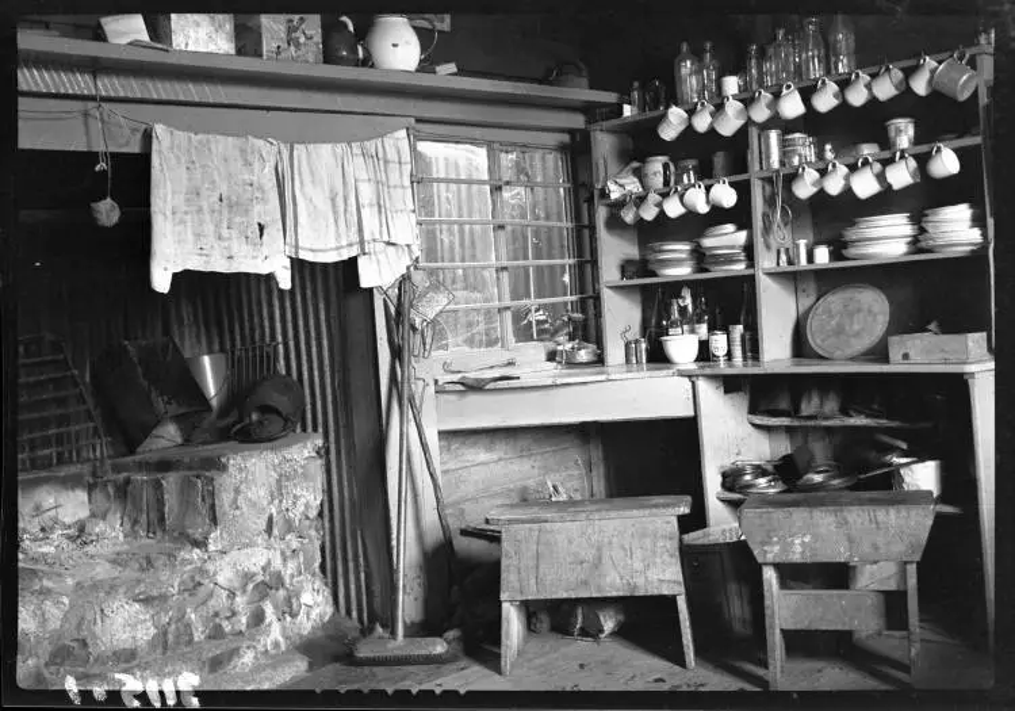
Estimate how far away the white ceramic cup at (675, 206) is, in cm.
590.6
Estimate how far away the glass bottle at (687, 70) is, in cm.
590.2
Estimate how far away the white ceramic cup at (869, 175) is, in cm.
528.1
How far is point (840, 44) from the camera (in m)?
5.395
